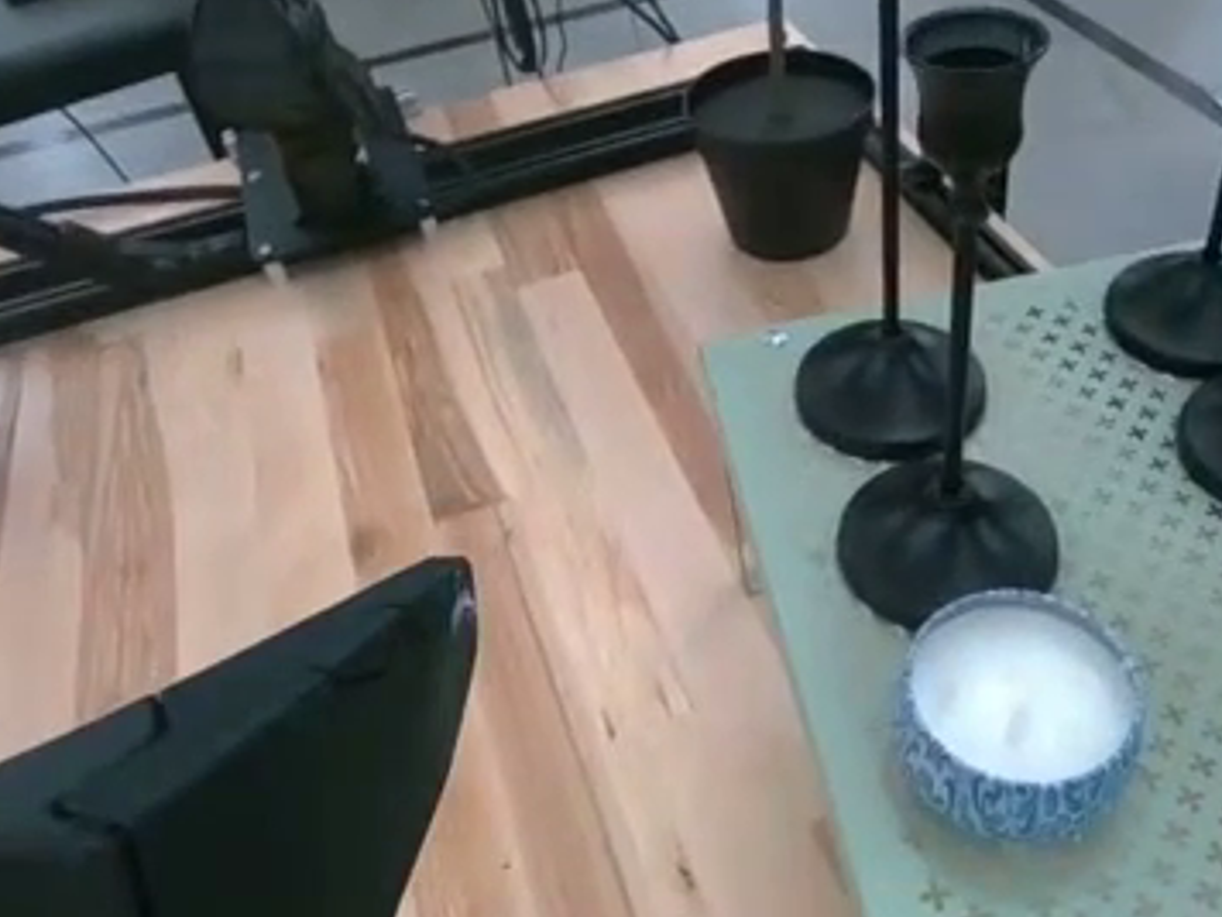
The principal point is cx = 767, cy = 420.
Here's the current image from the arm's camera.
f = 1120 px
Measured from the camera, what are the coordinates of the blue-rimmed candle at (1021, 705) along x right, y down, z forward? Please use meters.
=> (0.064, 0.072, 0.280)
